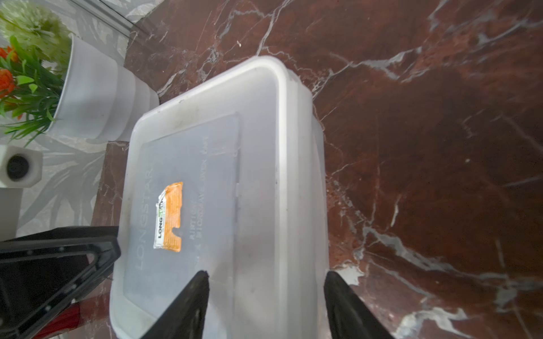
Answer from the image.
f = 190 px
If the flower pot @ (x=104, y=100) were pushed to the orange sticker, would it move closer to the viewer or farther from the viewer?
closer
Quick check: is the end effector to the right of the flower pot @ (x=104, y=100)?
yes
which direction should the gripper slide sideways so it gets closer to the orange sticker?
left
Tell me whether the orange sticker needs to go down or up in the image to reach the flower pot @ (x=104, y=100).
up
